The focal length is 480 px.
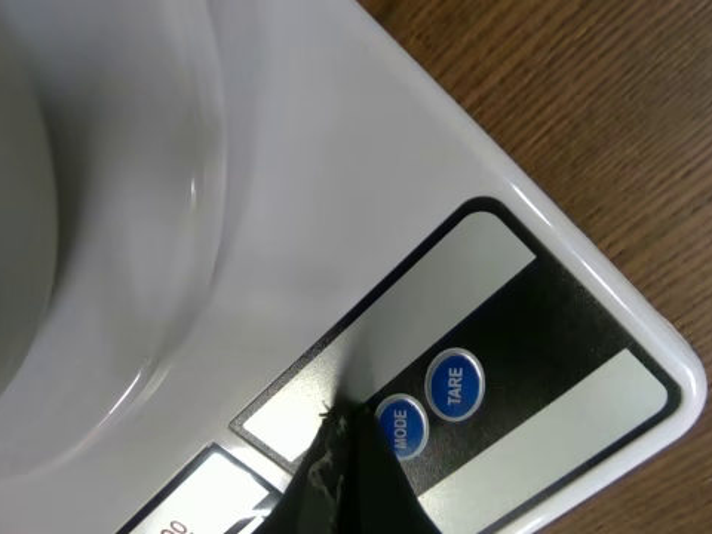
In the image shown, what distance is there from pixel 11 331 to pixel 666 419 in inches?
4.37

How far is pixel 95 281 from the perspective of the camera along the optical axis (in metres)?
0.077

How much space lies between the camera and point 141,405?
0.324 feet

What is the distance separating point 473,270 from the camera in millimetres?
82

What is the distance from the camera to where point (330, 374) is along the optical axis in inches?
3.62

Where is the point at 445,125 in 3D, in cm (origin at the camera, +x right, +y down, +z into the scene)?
(1.4, -2.3, 7.7)

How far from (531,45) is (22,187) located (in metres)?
0.090

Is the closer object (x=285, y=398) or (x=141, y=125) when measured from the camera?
(x=141, y=125)

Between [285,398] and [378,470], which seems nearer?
[378,470]

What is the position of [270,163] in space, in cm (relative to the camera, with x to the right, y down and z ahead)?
(-1.4, -1.7, 8.1)

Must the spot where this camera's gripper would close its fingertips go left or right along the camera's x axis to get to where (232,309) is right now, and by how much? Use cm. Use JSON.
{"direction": "left", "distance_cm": 2.3}

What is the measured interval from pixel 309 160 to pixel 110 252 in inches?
1.37

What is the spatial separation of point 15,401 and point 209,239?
0.151 ft

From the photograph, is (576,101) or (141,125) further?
(576,101)

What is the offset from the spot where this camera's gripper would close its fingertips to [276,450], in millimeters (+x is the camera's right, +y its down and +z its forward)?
(-16, 4, 4)

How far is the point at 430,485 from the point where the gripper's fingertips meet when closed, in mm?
19

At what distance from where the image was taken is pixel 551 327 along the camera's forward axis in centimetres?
8.4

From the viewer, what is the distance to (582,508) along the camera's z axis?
0.111 metres

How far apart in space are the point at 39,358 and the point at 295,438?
1.91 inches

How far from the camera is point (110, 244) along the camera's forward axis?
0.075 m

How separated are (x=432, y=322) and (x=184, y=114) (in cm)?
5.3

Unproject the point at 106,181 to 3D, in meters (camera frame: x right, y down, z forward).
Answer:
(-0.038, -0.013, 0.073)

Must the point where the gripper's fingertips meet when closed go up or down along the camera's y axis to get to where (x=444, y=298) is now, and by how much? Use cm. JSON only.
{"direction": "up", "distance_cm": 2.8}

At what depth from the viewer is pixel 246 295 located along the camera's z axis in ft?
0.291

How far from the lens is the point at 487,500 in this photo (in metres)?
0.098
